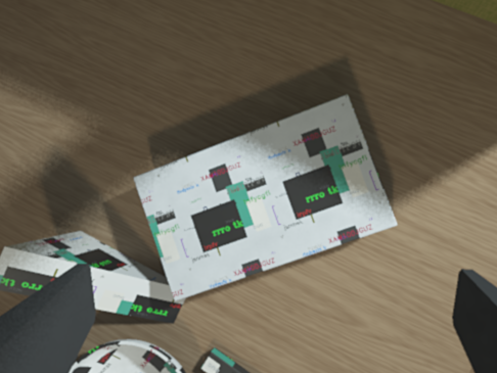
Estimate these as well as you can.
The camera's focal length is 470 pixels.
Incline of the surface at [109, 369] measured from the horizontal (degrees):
30
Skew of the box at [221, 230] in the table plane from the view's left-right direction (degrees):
20
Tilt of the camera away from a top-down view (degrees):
13
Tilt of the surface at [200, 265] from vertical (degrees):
90
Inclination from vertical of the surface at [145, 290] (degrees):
51
